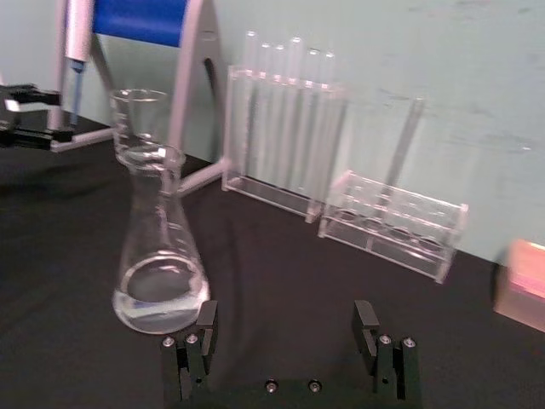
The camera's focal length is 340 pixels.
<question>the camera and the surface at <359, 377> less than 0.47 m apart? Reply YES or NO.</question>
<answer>YES</answer>
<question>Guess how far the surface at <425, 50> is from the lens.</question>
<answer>The depth is 0.39 m.</answer>
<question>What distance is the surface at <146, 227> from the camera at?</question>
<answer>The depth is 0.28 m.</answer>
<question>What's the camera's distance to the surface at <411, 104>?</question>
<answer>The camera is 0.42 m from the surface at <411, 104>.</answer>
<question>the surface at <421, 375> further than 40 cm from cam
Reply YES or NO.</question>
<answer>NO</answer>
